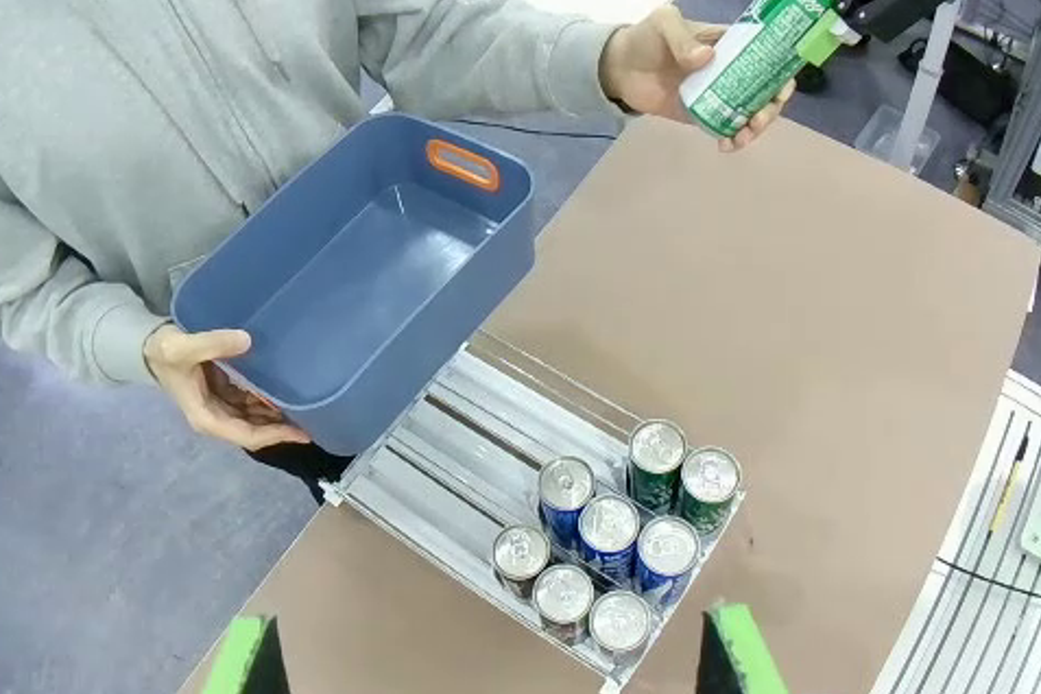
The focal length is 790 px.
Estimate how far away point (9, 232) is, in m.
0.599
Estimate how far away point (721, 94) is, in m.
0.472
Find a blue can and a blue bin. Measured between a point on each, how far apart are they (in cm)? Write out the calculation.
Blue can: at (566, 479), depth ≈ 67.9 cm
Blue bin: at (383, 256), depth ≈ 73.0 cm
Difference across the image ≈ 26.3 cm
Depth difference = 73.0 - 67.9 = 5.1 cm
Straight-line distance = √(difference across the image² + depth difference²) = √(26.3² + 5.1²) = 26.8 cm
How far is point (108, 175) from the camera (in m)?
0.588
